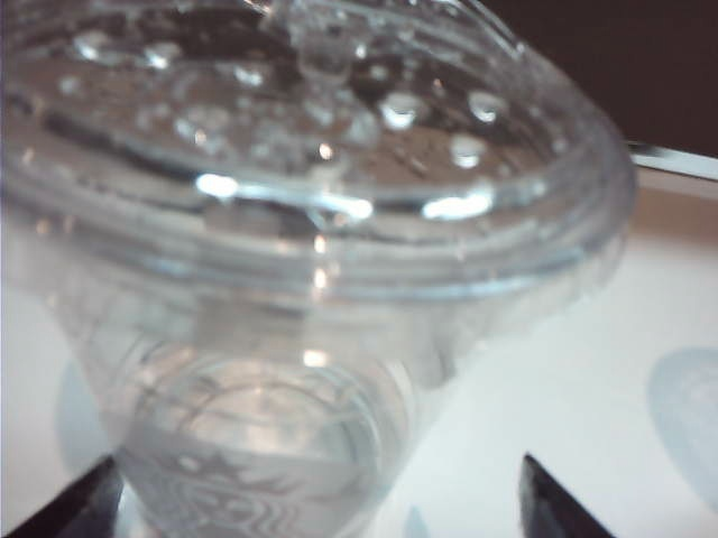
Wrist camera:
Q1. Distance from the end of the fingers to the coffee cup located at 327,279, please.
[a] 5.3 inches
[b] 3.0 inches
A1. a

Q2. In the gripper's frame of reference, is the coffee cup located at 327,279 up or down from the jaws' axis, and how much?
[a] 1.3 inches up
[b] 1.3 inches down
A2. b

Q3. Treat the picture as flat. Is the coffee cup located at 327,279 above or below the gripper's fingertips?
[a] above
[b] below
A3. a

